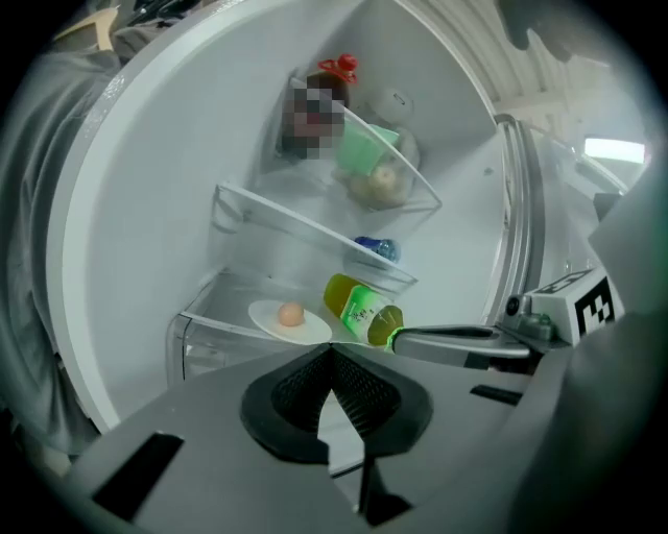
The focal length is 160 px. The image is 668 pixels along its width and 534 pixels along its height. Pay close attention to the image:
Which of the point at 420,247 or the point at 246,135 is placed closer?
the point at 246,135

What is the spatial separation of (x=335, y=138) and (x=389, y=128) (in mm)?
199

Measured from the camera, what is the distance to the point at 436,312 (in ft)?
0.927

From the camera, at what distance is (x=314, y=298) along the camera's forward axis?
49.5 cm

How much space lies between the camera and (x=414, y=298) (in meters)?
0.335

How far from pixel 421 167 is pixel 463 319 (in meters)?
0.446

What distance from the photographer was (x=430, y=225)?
1.133 ft

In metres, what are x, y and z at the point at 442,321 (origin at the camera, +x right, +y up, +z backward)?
(0.218, -0.109, -0.266)

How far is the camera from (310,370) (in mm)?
79

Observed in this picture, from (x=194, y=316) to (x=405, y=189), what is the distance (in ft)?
1.686

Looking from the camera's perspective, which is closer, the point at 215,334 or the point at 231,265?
the point at 215,334

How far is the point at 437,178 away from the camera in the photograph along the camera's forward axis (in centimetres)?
34.8

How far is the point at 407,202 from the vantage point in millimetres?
417

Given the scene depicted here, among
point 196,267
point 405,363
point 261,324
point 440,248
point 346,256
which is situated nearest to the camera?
point 405,363

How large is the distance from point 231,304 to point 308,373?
0.257m

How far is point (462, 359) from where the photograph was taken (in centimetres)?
7.7

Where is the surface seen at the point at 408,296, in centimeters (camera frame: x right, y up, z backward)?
(18.2, -7.0, -35.0)

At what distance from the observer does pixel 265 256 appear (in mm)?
446

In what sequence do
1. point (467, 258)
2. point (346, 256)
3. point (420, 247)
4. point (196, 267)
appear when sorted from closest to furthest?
point (196, 267), point (467, 258), point (420, 247), point (346, 256)

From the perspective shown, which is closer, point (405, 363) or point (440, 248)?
point (405, 363)

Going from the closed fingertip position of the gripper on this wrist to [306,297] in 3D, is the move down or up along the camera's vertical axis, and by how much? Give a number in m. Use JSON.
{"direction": "down", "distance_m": 0.043}

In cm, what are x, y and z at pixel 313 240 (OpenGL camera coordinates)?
(-5.9, 8.7, -50.0)

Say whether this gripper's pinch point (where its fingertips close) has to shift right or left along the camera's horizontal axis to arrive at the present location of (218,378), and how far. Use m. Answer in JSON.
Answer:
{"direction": "left", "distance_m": 0.058}

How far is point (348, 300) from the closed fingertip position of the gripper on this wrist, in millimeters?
270

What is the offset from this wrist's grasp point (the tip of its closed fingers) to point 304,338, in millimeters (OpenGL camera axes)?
(-52, -59, -123)

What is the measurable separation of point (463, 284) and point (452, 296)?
1.31 inches

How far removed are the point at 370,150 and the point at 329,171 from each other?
0.232 metres
